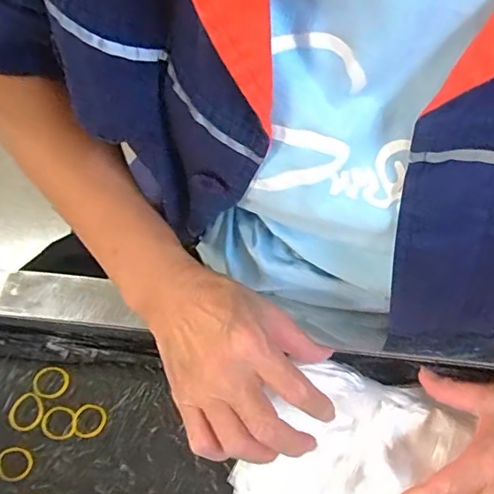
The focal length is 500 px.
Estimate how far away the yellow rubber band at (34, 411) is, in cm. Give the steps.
Endpoints: (25, 392), (25, 432)
True span ≈ 3.1 cm
Apparent span = 432 - 392 = 40 px
Distance from the camera = focal length × true span / apparent span = 500 × 3.1 / 40 = 38.8 cm
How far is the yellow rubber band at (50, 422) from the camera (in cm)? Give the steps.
Endpoints: (40, 427), (76, 426)
True span ≈ 2.8 cm
Apparent span = √((76 - 40)² + (427 - 426)²) = 36 px
Distance from the camera = focal length × true span / apparent span = 500 × 2.8 / 36 = 38.9 cm
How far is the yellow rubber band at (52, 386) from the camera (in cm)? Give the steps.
Endpoints: (31, 383), (70, 383)
True span ≈ 3.1 cm
Apparent span = 70 - 31 = 39 px
Distance from the camera = focal length × true span / apparent span = 500 × 3.1 / 39 = 39.7 cm
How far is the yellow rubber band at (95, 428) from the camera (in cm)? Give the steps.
Endpoints: (90, 403), (90, 439)
True span ≈ 2.8 cm
Apparent span = 439 - 403 = 36 px
Distance from the camera = focal length × true span / apparent span = 500 × 2.8 / 36 = 38.9 cm
